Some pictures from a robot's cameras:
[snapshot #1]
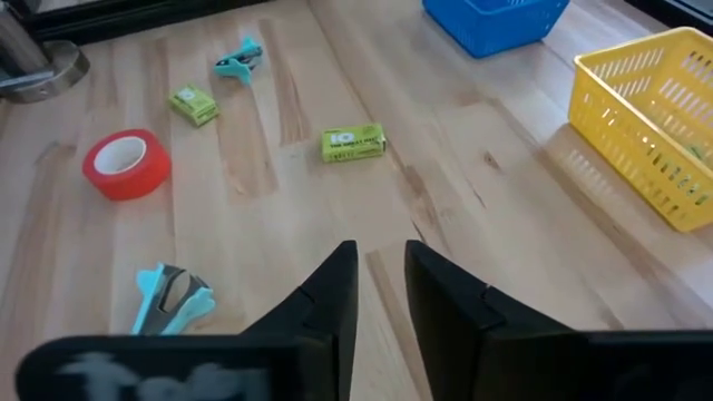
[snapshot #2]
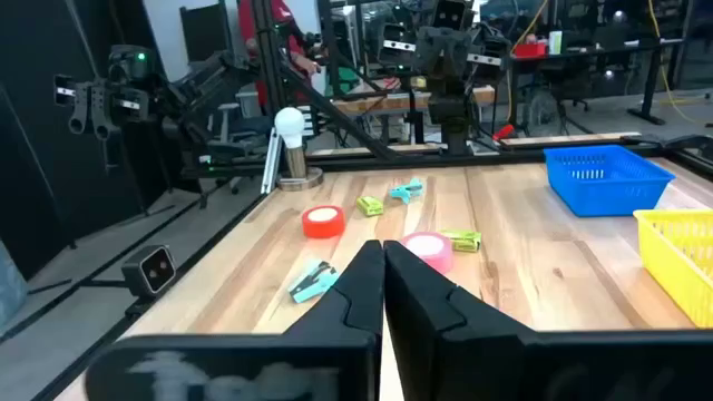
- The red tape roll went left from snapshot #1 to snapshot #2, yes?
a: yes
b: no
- b
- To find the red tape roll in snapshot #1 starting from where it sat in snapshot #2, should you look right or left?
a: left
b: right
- a
